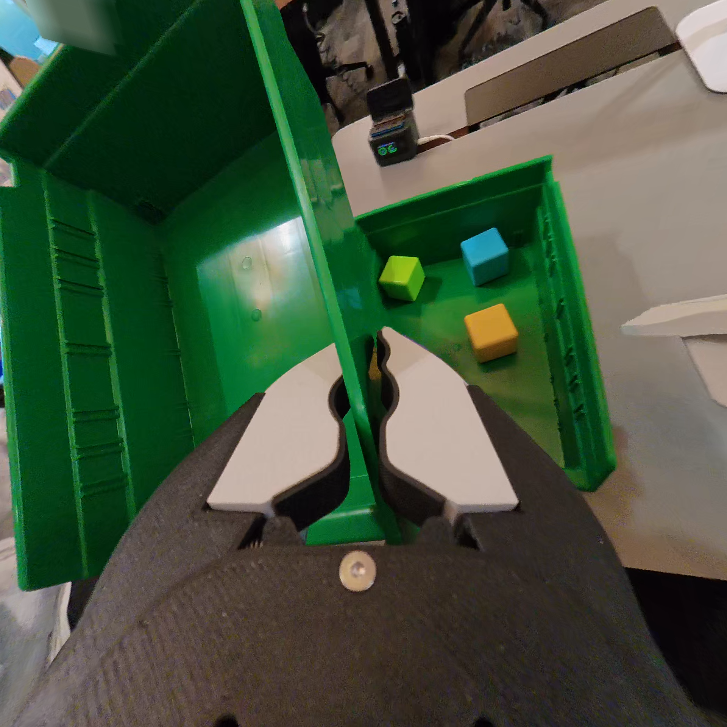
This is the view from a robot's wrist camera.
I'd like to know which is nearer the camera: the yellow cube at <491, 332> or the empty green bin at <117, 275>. empty green bin
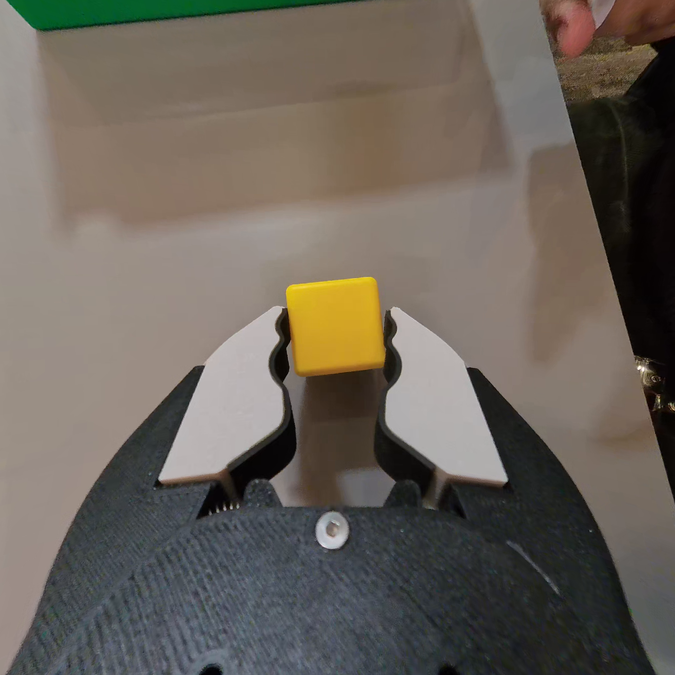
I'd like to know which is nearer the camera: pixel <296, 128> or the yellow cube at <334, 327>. yellow cube at <334, 327>
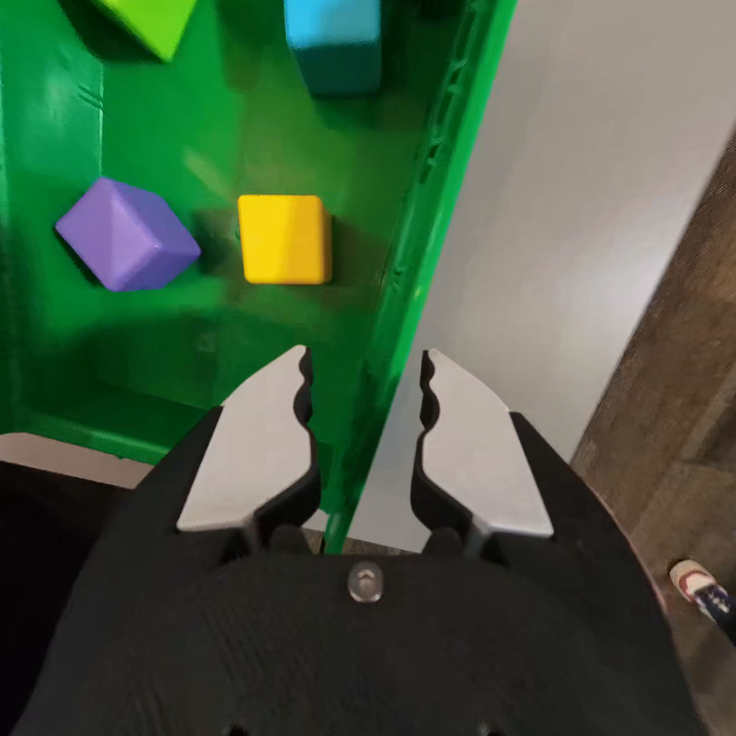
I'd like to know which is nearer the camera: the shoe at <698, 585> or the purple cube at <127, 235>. purple cube
